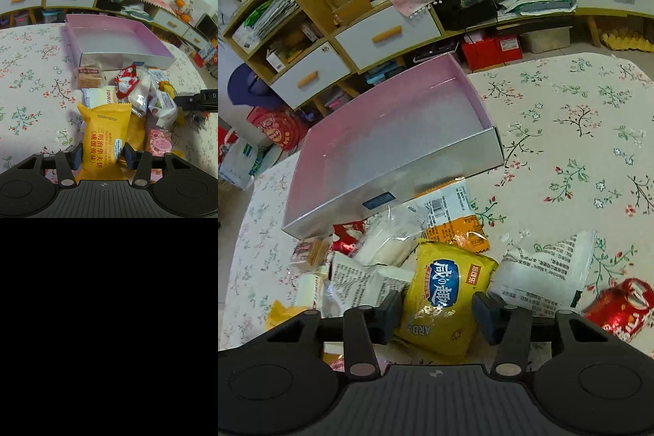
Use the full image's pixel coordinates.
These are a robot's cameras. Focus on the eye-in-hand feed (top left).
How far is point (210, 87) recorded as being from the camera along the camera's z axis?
109.8 cm

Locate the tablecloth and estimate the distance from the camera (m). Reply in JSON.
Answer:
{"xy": [20, 70], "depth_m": 0.175}

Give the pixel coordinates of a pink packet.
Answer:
[159,139]

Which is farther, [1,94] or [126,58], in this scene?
[126,58]

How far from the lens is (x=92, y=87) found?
20.0 cm

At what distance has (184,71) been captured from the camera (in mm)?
315

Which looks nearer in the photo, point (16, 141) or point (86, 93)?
point (16, 141)

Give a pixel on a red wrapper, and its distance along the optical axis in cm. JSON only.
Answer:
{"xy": [127, 82], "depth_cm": 20.9}

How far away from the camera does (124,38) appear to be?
29.6cm

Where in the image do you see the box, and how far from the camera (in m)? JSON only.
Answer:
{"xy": [126, 59], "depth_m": 0.231}

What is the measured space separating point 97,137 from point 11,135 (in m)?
0.126

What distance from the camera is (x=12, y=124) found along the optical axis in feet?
0.457

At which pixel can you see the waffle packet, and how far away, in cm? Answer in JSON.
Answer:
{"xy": [106, 132], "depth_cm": 12.4}

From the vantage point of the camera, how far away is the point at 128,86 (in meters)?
0.207

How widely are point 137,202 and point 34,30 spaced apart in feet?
1.157

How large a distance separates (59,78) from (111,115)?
0.115m

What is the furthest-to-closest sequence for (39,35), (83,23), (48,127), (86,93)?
(83,23) → (39,35) → (86,93) → (48,127)

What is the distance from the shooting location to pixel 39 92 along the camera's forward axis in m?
0.171

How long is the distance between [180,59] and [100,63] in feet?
0.962

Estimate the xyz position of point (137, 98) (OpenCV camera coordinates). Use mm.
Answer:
(44, -16, 194)

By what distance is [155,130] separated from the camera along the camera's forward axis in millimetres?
178

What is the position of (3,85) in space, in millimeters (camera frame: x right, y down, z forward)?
(-180, -44, 155)
